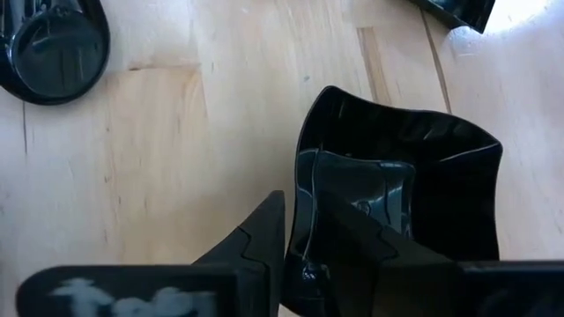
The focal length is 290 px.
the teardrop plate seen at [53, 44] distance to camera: 12.4 centimetres
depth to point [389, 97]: 15.6 centimetres
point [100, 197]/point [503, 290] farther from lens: Point [100, 197]
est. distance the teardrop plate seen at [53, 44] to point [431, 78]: 18.8 centimetres
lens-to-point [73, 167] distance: 12.5 centimetres
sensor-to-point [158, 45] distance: 14.0 centimetres
